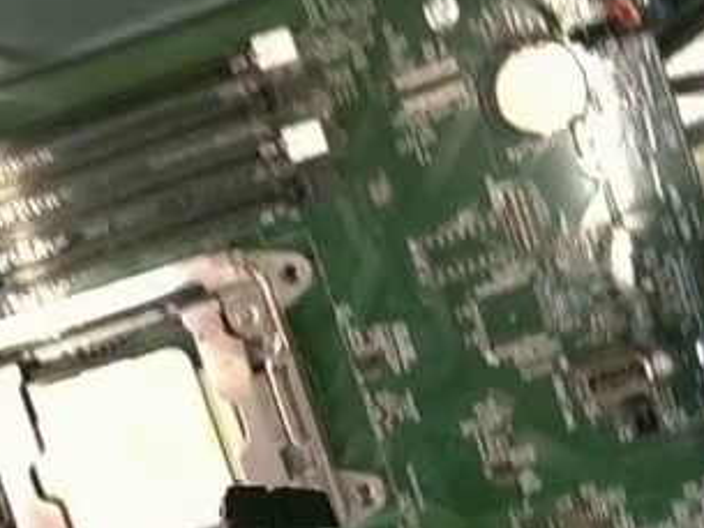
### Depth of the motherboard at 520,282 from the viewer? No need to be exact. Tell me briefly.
The estimated depth of the motherboard at 520,282 from the camera is 9 inches.

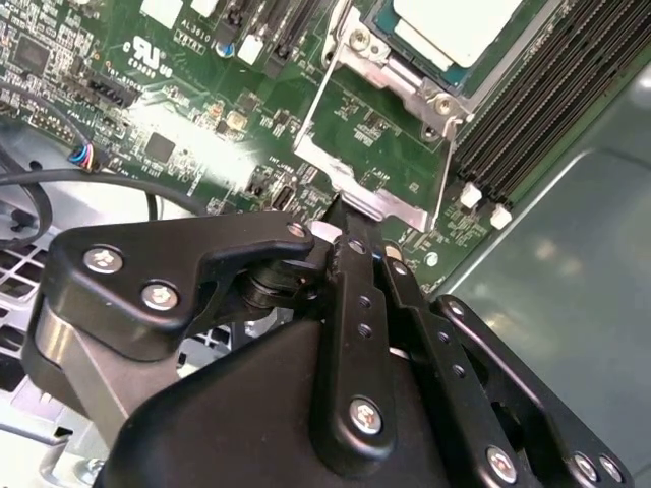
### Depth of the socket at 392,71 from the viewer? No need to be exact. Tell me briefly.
The estimated depth of the socket at 392,71 from the camera is 7 inches.

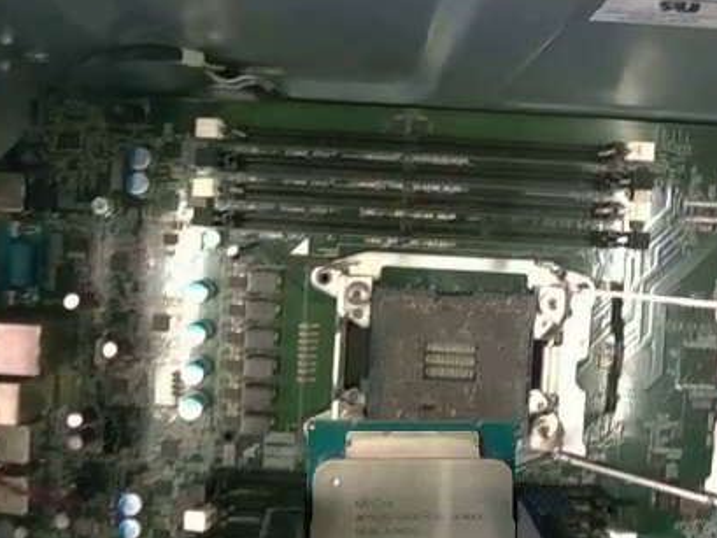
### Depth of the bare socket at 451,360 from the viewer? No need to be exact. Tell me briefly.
The estimated depth of the bare socket at 451,360 from the camera is 10 inches.

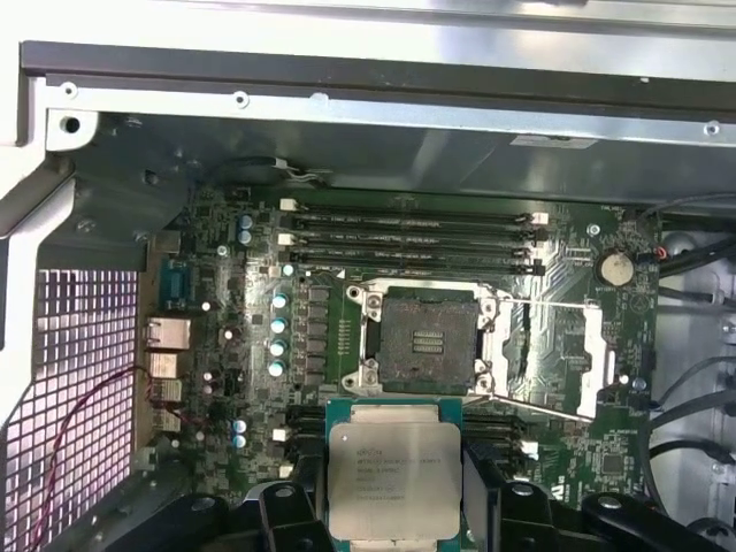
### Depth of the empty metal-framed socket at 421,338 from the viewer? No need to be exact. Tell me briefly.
The estimated depth of the empty metal-framed socket at 421,338 from the camera is 11 inches.

